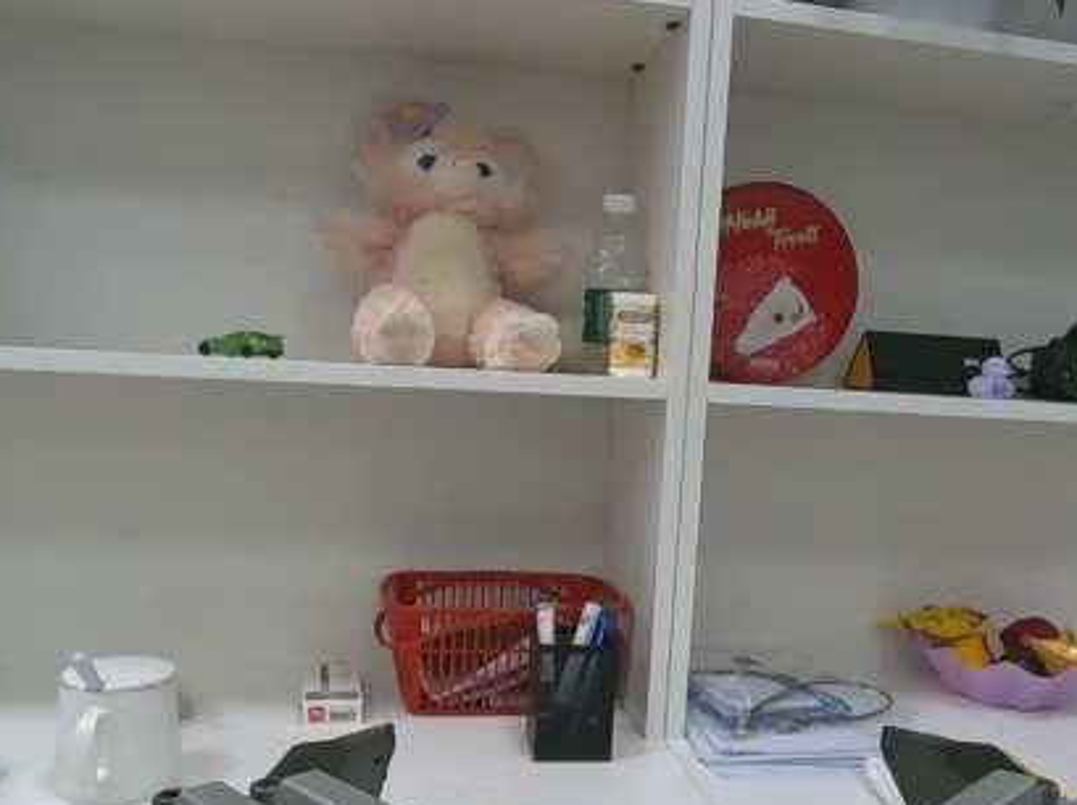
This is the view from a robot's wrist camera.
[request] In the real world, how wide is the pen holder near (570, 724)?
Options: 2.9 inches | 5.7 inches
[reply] 2.9 inches
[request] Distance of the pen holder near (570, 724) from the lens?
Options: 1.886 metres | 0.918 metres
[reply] 0.918 metres
